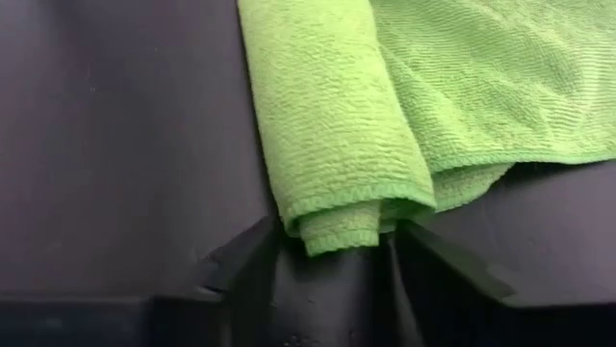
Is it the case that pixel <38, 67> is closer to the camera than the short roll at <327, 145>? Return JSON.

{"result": false}

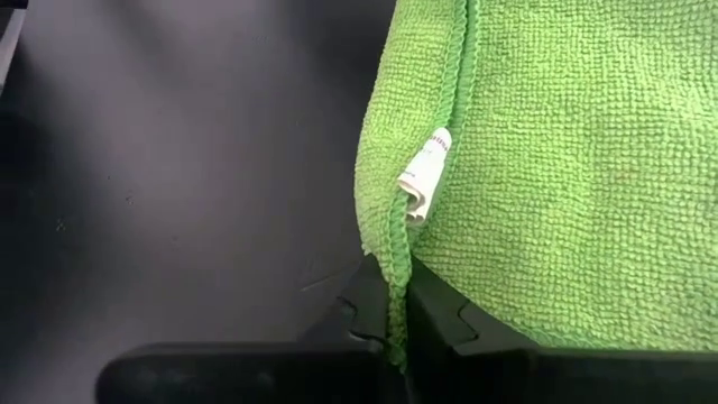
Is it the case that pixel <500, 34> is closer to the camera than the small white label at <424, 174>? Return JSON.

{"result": false}

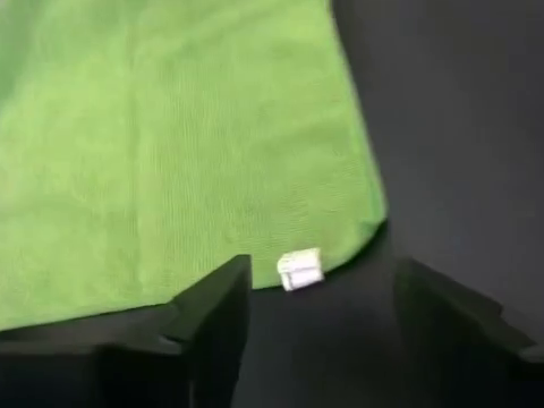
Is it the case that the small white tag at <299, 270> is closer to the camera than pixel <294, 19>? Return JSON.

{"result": true}

